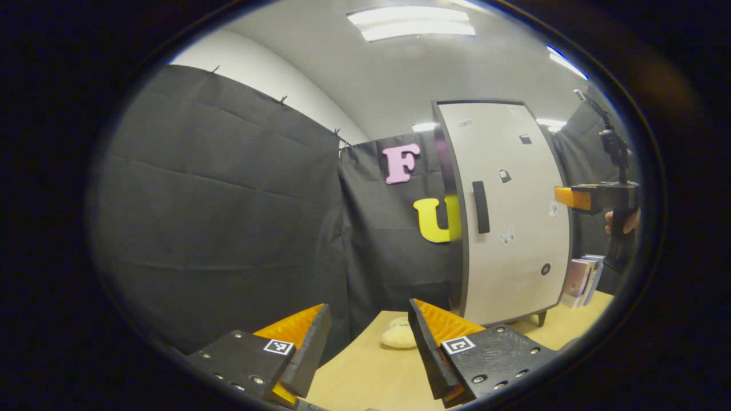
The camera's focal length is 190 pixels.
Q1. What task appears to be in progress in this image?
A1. A gripper appears to be approaching a pale yellow object, possibly in order to pick it up.

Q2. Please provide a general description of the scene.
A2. A wide-angle view shows two black and orange gripper jaws above a light wooden surface. Black fabric covers the walls, with a pink letter F and a yellow letter U displayed on it. A second gripper device, held by a hand, is visible at the right, and fluorescent lights are on overhead.

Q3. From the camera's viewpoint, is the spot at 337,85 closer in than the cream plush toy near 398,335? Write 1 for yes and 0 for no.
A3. 0

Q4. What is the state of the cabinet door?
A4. It is shut.

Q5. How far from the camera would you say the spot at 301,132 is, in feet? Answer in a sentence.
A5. I'd estimate 3.6 ft.

